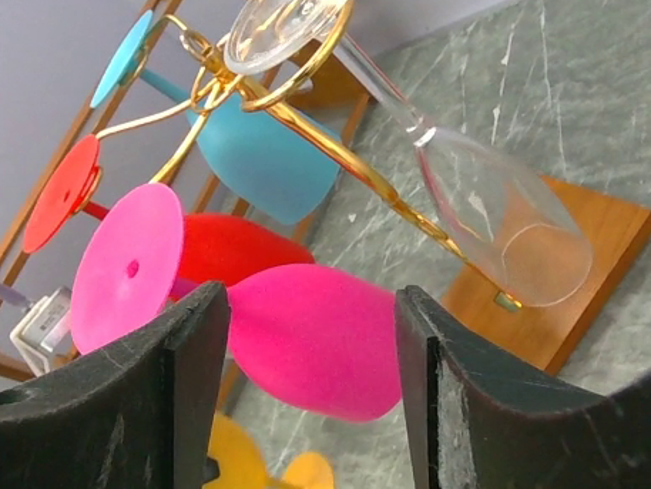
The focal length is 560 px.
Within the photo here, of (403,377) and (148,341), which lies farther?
(403,377)

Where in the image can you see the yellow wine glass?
[240,474]

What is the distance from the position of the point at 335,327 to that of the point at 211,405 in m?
0.134

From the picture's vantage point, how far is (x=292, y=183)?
16.22 inches

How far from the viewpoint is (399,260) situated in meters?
0.595

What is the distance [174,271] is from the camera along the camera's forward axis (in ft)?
0.668

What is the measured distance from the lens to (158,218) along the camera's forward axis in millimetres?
226

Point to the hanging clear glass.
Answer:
(479,190)

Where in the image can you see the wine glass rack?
[294,119]

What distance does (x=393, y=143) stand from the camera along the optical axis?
2.275ft

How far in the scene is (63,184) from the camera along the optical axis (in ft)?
1.064

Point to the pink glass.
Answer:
(322, 340)

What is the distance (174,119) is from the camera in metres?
0.922

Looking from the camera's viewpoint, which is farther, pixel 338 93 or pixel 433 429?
pixel 338 93

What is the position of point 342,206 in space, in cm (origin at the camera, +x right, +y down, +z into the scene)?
(2.2, -4.9, 70.9)

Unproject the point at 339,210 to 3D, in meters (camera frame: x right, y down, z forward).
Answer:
(0.018, -0.043, 0.707)

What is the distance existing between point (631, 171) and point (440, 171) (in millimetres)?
293

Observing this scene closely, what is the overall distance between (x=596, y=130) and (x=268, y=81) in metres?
0.358

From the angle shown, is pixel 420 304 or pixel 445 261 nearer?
pixel 420 304

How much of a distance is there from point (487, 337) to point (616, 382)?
0.324ft

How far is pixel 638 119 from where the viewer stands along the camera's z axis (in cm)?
47.2
